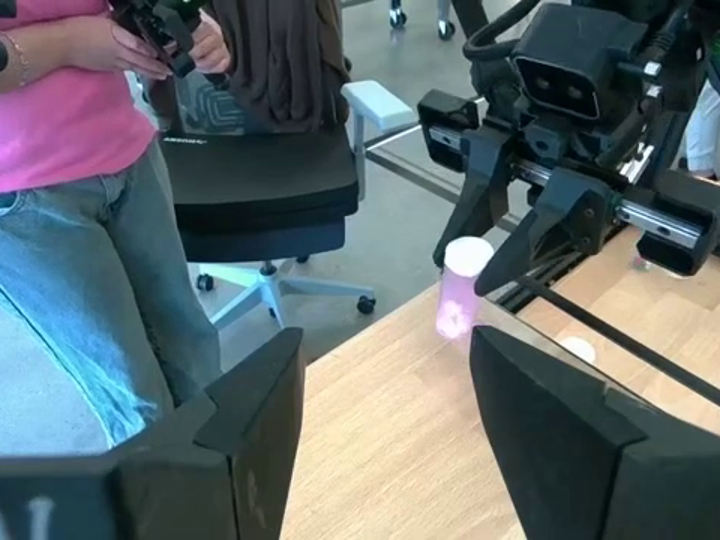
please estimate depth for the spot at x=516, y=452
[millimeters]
approx. 91 mm
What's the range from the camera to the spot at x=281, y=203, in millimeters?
approx. 1130 mm
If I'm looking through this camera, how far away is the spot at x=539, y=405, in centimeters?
approx. 8.0 cm
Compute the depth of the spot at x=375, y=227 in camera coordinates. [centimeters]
approx. 208.5 cm
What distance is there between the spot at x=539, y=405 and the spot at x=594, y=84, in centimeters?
approx. 19.8 cm
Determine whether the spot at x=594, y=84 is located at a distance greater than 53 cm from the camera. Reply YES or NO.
NO
